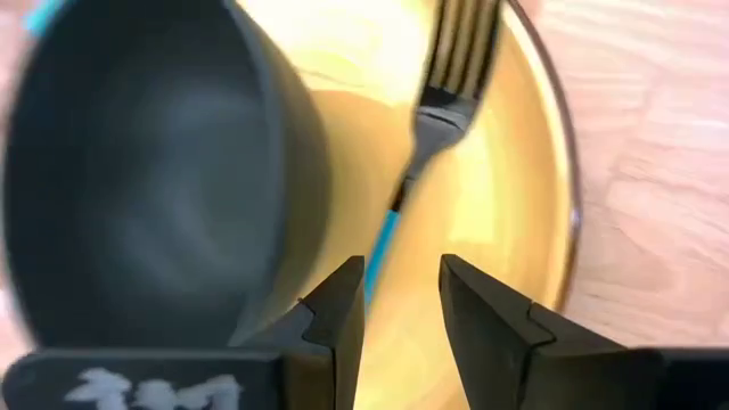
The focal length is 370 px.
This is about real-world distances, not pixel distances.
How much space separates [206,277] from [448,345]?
0.366 ft

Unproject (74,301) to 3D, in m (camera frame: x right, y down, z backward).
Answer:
(-0.125, 0.040, -0.155)

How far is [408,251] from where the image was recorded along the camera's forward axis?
16.1cm

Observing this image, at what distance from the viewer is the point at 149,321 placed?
0.511ft

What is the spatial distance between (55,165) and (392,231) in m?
0.159

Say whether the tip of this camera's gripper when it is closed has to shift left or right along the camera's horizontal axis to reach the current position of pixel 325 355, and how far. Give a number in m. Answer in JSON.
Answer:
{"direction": "left", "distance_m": 0.017}

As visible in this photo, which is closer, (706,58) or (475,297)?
(475,297)

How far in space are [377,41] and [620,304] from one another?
5.67 inches

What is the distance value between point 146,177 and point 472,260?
15.8cm

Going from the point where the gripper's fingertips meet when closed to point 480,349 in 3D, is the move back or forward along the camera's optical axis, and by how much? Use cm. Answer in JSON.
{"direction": "back", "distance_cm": 3.3}

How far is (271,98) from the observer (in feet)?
0.352

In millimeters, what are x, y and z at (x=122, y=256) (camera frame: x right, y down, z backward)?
(-116, 24, -173)

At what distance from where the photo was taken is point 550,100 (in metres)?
0.127

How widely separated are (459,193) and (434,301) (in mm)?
47

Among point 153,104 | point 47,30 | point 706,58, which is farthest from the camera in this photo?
point 153,104

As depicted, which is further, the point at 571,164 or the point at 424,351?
the point at 424,351

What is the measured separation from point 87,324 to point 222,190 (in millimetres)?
77

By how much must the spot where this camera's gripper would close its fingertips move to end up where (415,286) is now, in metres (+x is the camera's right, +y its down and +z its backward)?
(0.010, 0.016, -0.051)

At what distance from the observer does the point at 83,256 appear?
0.550 feet

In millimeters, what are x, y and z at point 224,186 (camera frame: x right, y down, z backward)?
(-67, -10, -173)

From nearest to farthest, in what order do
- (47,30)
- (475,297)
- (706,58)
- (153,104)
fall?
(475,297) < (706,58) < (47,30) < (153,104)

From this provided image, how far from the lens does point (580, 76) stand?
0.453 ft

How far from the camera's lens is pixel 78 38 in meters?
0.150

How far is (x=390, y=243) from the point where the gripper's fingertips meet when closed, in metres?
0.055

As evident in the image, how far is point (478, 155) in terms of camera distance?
0.480 feet

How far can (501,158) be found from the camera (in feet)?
0.461
